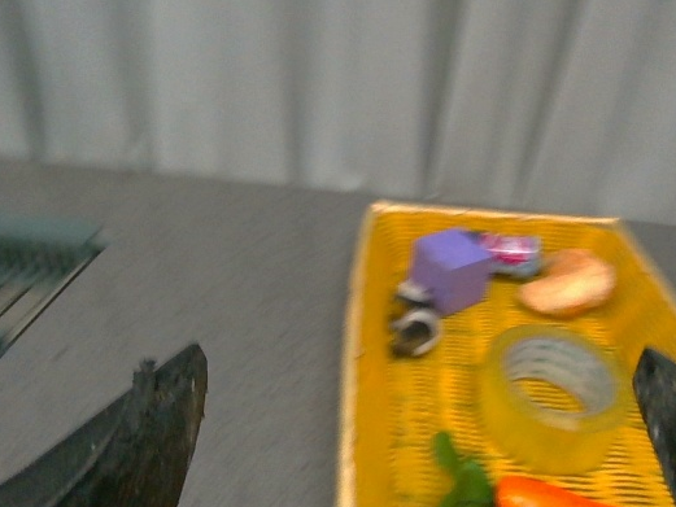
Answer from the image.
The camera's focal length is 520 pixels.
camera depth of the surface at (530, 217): 583 mm
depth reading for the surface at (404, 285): 513 mm
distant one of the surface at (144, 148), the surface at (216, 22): The surface at (144, 148)
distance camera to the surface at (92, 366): 472 mm
